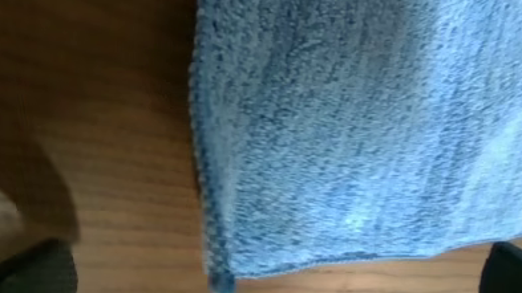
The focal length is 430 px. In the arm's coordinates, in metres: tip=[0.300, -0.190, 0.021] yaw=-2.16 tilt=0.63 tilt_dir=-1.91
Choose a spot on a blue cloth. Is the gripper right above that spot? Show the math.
Blue cloth: pixel (437, 11)
Spot straight below the gripper: (214, 212)
Offset right in the image ≈ 0.090 m
Offset up in the image ≈ 0.049 m
Image right, in the arm's axes = (cos(yaw), sin(yaw)) = (cos(-2.16), sin(-2.16)) = (-0.556, -0.831)
Image up, in the arm's axes = (-sin(yaw), cos(yaw)) = (0.831, -0.556)
Move = offset right * image right + offset up * image up = 0.090 * (-0.556, -0.831) + 0.049 * (0.831, -0.556) = (-0.009, -0.102) m
Target = tip + move = (0.300, -0.190) + (-0.009, -0.102) = (0.291, -0.292) m
Distance to move = sqrt((-0.009)^2 + (-0.102)^2) = 0.102 m
Lined up (within 0.02 m)? 0.102 >= 0.02, so no
